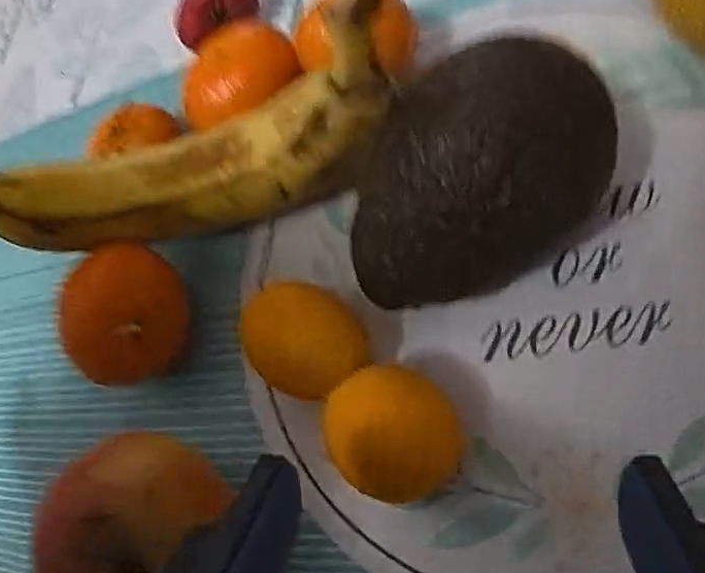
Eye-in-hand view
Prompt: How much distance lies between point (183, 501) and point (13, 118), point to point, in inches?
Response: approx 10.7 in

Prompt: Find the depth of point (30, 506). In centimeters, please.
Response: I'd estimate 21.6 cm.

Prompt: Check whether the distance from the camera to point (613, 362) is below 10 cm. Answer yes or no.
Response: No.

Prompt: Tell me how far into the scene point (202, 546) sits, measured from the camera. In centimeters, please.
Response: 9.1 cm from the camera.

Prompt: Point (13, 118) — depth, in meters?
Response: Close to 0.313 m.

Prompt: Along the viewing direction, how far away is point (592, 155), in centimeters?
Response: Somewhere near 14.3 cm.

